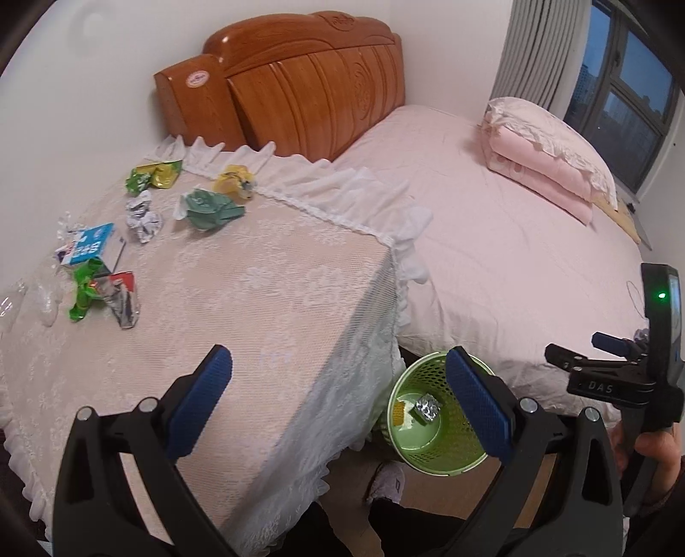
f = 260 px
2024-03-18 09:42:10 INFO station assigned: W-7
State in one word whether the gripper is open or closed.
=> Open
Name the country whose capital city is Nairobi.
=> Nairobi is the capital of Kenya.
hey which is further back, the crumpled dark green wrapper near (210, 208) or point (288, 199)
=> point (288, 199)
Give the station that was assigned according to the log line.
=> The assigned station is W-7.
How far is it from point (288, 199) over to the crumpled dark green wrapper near (210, 208) (centimeters)?
=> 10
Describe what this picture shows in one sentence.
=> A gripper is held over a lace-covered table scattered with crumpled wrappers, beside a green waste basket and a bed with pink bedding and a wooden headboard.
Out of point (358, 305) and point (384, 304), which one is the farther away?
=> point (384, 304)
